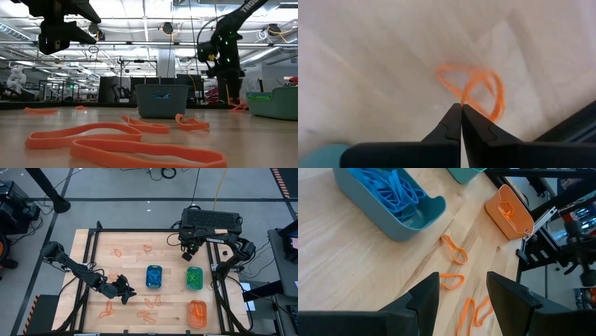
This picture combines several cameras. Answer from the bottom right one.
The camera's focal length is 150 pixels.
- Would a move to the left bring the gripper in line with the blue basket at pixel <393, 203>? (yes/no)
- yes
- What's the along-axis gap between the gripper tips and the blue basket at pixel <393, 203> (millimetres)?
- The blue basket at pixel <393, 203>: 150 millimetres.
